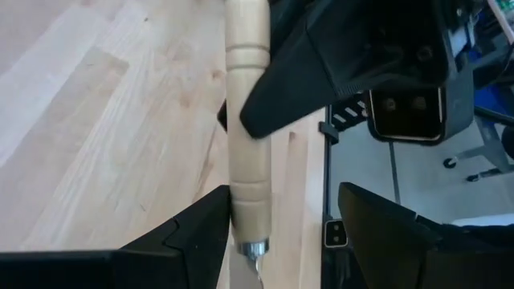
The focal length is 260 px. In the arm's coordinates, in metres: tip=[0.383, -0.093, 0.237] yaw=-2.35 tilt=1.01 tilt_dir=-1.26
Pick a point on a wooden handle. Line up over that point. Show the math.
Wooden handle: pixel (250, 216)
Where the gripper would land: (139, 251)
Error right in the picture ≈ -0.014 m (as if seen from straight overhead; perspective puts the point's pixel right of the landing spot)
Error up in the picture ≈ -0.011 m (as if seen from straight overhead; perspective puts the point's pixel above the landing spot)
Picture right, in the arm's axes = (cos(yaw), sin(yaw)) = (cos(-2.35), sin(-2.35)) = (-0.703, -0.711)
Picture up, in the arm's axes = (-sin(yaw), cos(yaw)) = (0.711, -0.703)
Move = error right × picture right + error up × picture up = -0.014 × (-0.703, -0.711) + (-0.011) × (0.711, -0.703) = (0.002, 0.018) m
Goal = tip + move = (0.383, -0.093) + (0.002, 0.018) = (0.385, -0.075) m
Length of the move = √(0.002² + 0.018²) = 0.018 m
Lined up already (within 0.02 m)? 0.018 < 0.02, so yes
